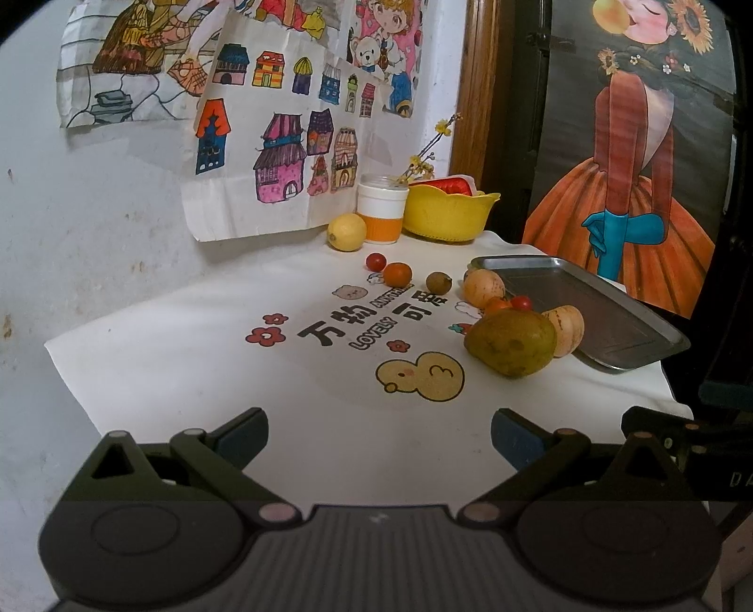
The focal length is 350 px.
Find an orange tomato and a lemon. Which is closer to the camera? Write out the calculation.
Orange tomato: pixel (398, 275), depth ≈ 38.3 cm
Lemon: pixel (346, 232), depth ≈ 47.2 cm
Comparison: 38.3 < 47.2
Closer: orange tomato
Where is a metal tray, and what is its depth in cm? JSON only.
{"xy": [626, 336], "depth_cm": 34.0}
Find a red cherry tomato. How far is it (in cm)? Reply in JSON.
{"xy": [375, 262], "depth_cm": 42.5}
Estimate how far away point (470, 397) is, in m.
0.229
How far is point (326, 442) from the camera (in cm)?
18.0
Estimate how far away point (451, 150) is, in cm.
69.3
